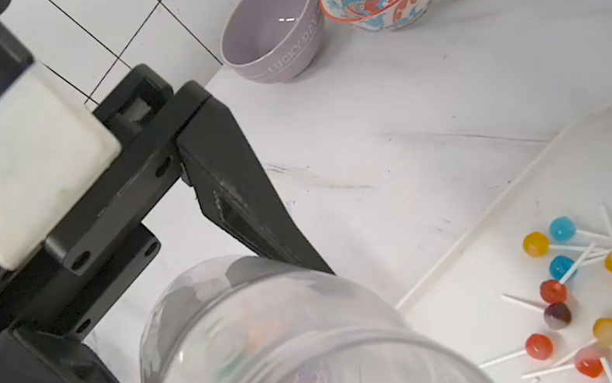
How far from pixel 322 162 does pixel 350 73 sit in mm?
92

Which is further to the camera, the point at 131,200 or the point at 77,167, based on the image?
the point at 131,200

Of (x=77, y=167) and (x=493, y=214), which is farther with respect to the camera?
(x=493, y=214)

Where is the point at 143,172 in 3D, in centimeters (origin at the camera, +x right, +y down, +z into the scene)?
(-5.1, -0.5, 15.7)

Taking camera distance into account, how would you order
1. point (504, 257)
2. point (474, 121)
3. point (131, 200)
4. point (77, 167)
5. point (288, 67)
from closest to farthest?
point (77, 167), point (131, 200), point (504, 257), point (474, 121), point (288, 67)

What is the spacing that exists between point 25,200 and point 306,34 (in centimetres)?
46.1

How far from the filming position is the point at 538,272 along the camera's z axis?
353 millimetres

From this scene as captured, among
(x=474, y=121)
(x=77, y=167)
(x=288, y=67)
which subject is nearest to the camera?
(x=77, y=167)

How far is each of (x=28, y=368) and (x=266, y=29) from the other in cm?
49.4

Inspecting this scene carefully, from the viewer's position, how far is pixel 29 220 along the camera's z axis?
8.4 centimetres

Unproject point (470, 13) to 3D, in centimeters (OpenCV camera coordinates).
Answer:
(13.4, -13.8, 48.4)

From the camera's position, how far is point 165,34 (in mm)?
655

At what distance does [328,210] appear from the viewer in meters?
0.470

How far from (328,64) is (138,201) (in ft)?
1.360

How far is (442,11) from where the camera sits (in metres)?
0.504

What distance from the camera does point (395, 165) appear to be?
0.454 m

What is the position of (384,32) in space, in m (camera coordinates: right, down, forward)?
(0.069, -0.140, 0.532)

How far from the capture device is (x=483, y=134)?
42.3cm

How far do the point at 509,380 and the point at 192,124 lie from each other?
0.863ft

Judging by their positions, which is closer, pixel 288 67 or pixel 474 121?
pixel 474 121

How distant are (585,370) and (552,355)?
2.0 centimetres

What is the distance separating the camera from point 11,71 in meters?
0.082

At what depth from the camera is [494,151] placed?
0.412m
